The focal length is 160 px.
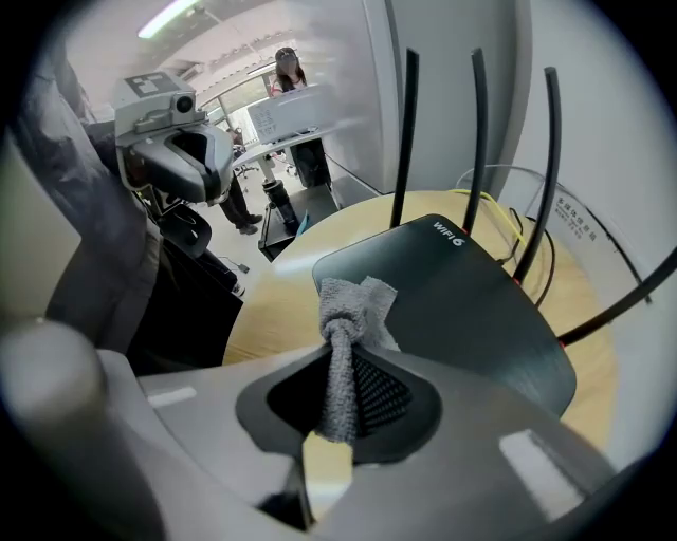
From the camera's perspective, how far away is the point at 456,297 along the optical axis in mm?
116

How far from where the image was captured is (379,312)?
127mm

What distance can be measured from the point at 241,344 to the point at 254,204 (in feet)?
7.660

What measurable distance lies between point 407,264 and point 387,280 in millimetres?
26

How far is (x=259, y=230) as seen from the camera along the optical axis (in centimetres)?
154.8

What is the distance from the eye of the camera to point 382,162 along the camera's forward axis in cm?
28.9

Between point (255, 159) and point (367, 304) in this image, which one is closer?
point (367, 304)

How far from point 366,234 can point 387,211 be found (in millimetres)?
66

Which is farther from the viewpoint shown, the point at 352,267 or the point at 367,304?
the point at 352,267

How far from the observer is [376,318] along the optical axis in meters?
0.122

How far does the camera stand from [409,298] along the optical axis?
0.409 ft

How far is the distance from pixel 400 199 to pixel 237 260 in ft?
5.171

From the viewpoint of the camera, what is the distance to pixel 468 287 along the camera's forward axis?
0.385ft

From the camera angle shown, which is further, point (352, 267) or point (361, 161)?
point (361, 161)

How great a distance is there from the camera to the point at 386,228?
9.45 inches

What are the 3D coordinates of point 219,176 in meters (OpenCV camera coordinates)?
(-0.090, -0.068, 0.093)

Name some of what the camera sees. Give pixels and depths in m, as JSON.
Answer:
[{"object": "black router", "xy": [455, 308], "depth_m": 0.111}, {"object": "grey cloth", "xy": [351, 308], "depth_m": 0.116}]

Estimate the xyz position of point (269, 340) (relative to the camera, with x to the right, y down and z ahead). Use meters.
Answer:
(-0.083, 0.085, 0.169)
